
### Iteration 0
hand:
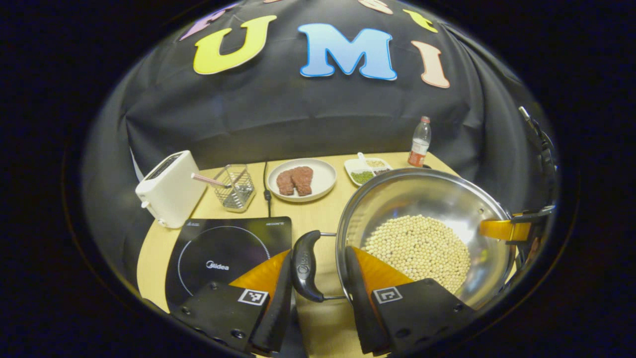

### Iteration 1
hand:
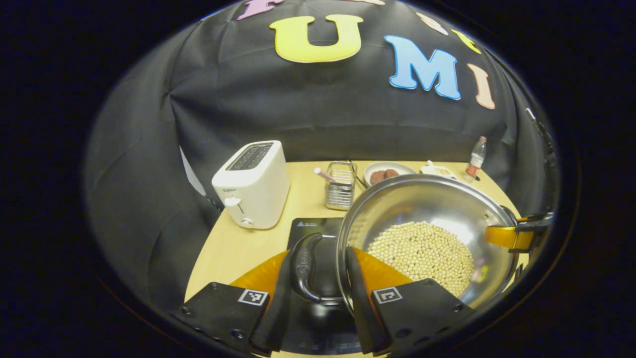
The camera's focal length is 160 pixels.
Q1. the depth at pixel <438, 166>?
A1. about 56.1 centimetres

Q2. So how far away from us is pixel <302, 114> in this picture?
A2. about 54.7 centimetres

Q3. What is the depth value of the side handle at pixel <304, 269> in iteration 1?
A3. about 10.9 centimetres

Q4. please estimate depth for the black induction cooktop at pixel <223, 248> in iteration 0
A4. about 23.4 centimetres

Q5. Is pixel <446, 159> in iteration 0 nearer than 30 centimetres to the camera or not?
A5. no

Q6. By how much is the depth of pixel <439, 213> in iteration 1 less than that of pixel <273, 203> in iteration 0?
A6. 20.8 centimetres

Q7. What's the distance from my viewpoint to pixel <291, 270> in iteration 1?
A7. about 10.8 centimetres

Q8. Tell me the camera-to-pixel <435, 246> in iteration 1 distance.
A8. about 16.9 centimetres

